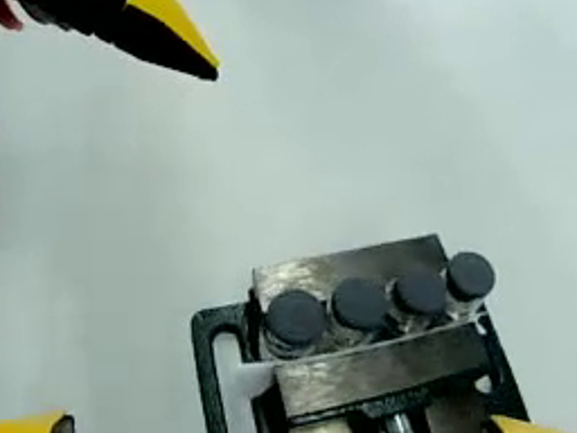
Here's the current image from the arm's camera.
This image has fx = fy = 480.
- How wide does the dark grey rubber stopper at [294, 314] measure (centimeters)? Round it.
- Approximately 2 centimeters
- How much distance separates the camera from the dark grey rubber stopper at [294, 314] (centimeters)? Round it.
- Approximately 15 centimeters
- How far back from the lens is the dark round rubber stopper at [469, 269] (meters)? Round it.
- Approximately 0.16 meters
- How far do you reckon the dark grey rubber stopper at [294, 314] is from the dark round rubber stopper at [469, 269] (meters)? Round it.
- Approximately 0.07 meters
